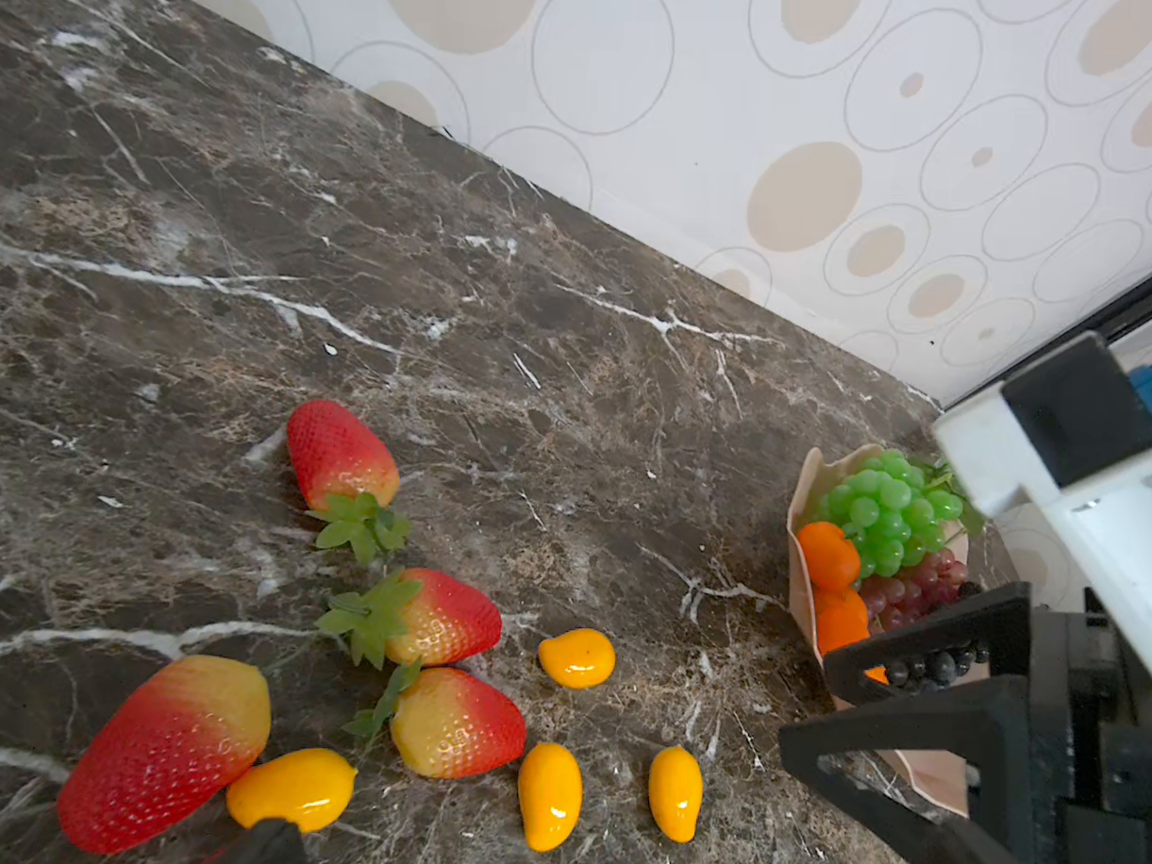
- Set the gripper width for the strawberry at <181, 738>: how wide is it?
- ~3.8 cm.
- Camera distance of the strawberry at <181, 738>?
- ~19.5 cm.
